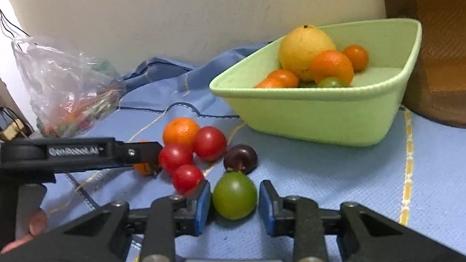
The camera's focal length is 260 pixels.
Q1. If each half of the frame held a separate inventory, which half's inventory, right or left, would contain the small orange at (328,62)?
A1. Right

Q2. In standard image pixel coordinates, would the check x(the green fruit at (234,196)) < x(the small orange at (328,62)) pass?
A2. Yes

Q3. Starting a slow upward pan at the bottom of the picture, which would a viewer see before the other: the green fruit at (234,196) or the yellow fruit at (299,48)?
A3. The green fruit

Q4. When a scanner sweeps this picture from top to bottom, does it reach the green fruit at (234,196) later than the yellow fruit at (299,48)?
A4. Yes

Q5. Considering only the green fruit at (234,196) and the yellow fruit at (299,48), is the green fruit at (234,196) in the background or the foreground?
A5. The foreground

